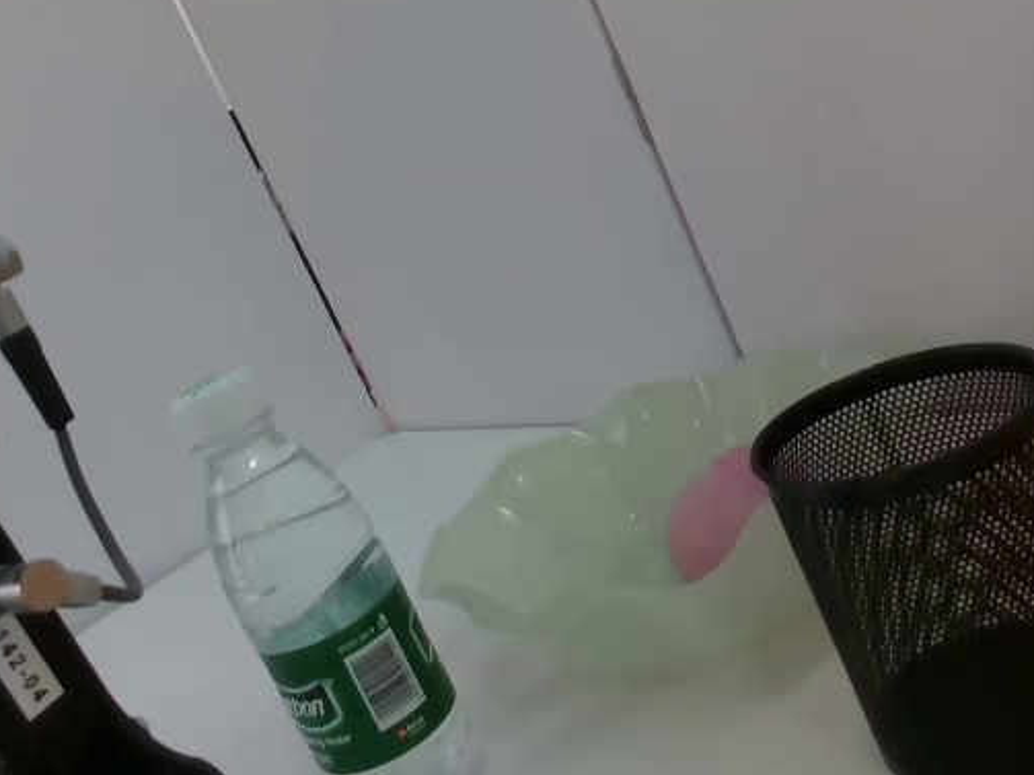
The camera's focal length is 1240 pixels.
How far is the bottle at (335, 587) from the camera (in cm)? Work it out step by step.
True size ≈ 5.8 cm
Opposite edges: (246, 633), (389, 560)
Size in the image = √((389 − 246)² + (633 − 560)²) = 161 px
Distance = focal length × true size / size in the image = 1240 × 5.8 / 161 = 44.7 cm
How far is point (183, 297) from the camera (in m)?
0.929
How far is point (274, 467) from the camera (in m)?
0.449
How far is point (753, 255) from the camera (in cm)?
62.3
